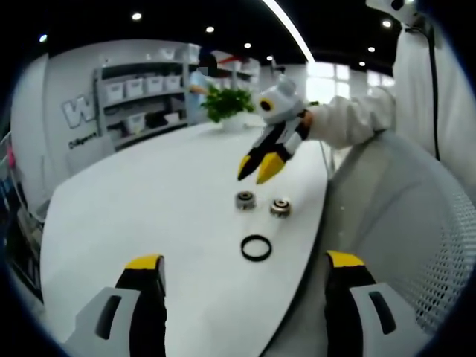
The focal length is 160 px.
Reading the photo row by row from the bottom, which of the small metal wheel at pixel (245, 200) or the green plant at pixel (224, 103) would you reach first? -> The small metal wheel.
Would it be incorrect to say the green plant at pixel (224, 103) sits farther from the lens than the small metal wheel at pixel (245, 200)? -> No.
